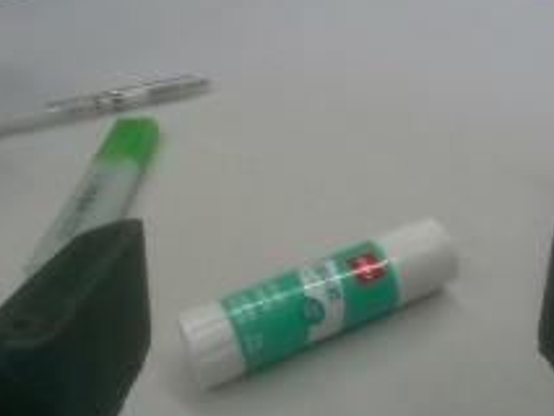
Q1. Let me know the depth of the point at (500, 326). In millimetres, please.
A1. ~196 mm

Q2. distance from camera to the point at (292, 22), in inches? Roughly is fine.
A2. ~17 in

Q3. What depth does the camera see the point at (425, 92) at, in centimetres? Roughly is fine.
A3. ~33 cm

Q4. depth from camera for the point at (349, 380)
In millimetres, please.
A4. ~184 mm

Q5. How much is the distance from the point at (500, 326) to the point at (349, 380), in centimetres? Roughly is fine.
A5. ~6 cm

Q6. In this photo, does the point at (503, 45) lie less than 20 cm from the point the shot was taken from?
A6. No

